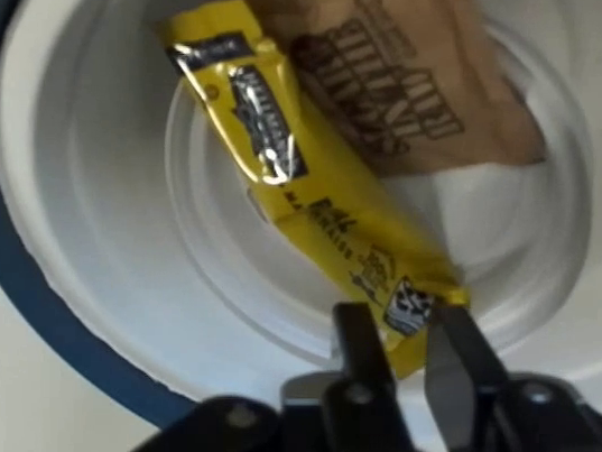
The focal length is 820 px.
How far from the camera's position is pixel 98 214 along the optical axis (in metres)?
0.177

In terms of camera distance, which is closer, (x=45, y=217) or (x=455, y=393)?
(x=455, y=393)

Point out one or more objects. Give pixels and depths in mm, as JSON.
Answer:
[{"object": "brown packet", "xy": [404, 55], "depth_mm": 139}, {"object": "yellow packet", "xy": [309, 177], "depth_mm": 158}]

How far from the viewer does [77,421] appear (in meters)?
0.338

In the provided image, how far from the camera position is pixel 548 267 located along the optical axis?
0.625 feet

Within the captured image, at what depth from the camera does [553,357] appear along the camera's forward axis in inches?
7.36

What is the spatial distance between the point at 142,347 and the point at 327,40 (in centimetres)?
8.8

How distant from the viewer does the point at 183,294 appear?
7.67 inches

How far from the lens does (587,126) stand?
0.583 feet

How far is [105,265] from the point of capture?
182mm

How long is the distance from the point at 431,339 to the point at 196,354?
0.061 m

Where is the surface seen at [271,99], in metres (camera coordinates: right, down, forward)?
(-0.005, -0.023, 0.147)

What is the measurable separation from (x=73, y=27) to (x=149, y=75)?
3.2 cm

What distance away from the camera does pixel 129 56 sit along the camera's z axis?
159 mm

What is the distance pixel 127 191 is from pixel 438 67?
0.075 meters

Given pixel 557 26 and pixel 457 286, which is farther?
pixel 457 286

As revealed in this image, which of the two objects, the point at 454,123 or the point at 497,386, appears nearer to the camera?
the point at 497,386

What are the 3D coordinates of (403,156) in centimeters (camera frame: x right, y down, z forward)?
(2.0, -1.4, 16.6)
